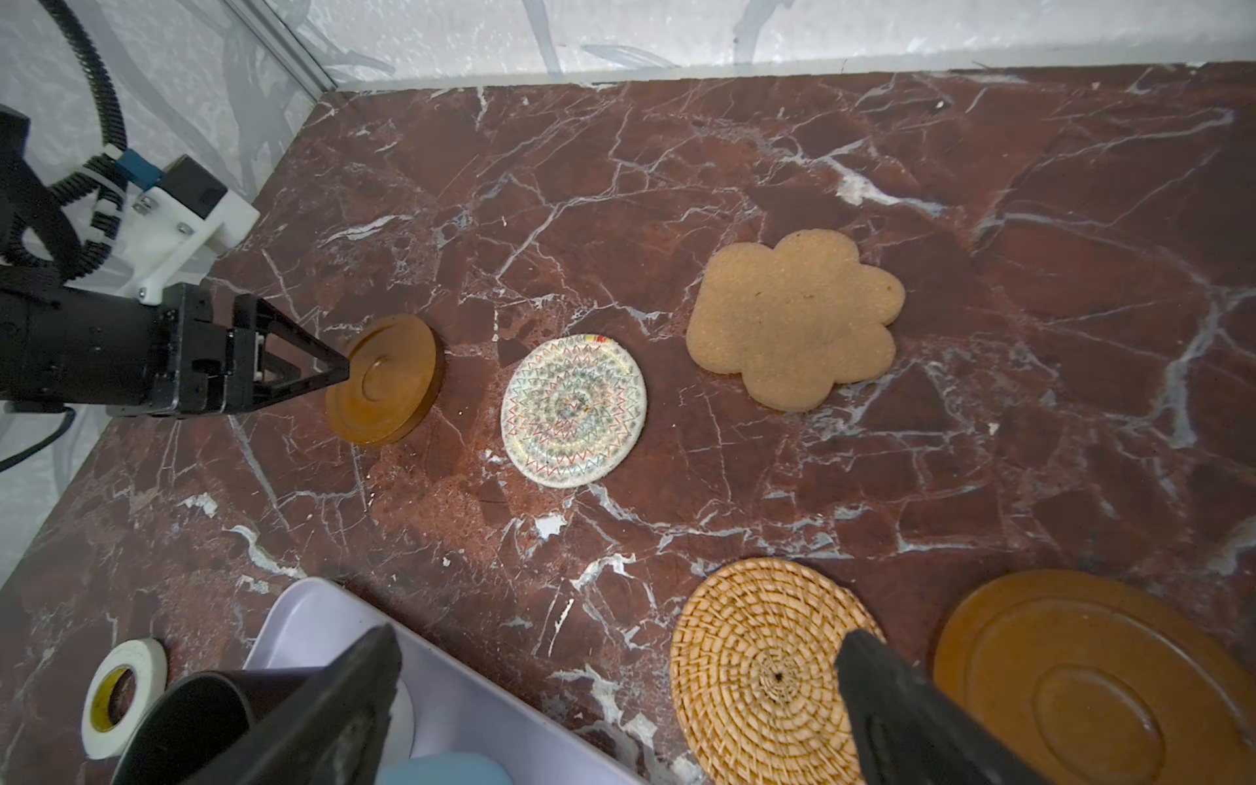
Tell me how wide the tan flower-shaped coaster located at x=795, y=309 is.
A: 6 cm B: 12 cm C: 1 cm D: 3 cm
Answer:
B: 12 cm
which is nearer, the tan flower-shaped coaster located at x=795, y=309 or the rattan coaster located at x=765, y=623
A: the tan flower-shaped coaster B: the rattan coaster
Answer:
B: the rattan coaster
Taking depth into account, what's the distance between the rattan coaster located at x=765, y=623 and the tan flower-shaped coaster located at x=795, y=309?
A: 36 cm B: 17 cm C: 25 cm
Answer:
B: 17 cm
